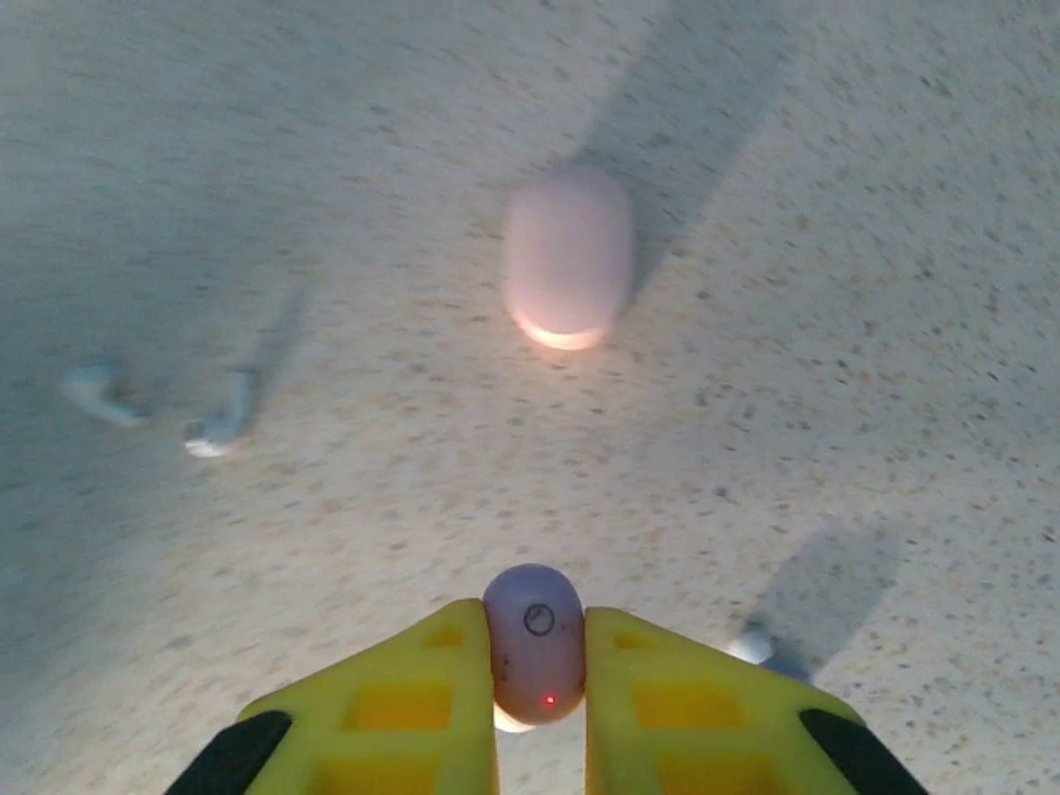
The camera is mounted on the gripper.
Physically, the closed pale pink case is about 6.2 centimeters in length.
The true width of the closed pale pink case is 4.2 centimeters.
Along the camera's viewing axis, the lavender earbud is 8.4 centimeters out.
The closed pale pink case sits 20.6 centimeters from the camera.
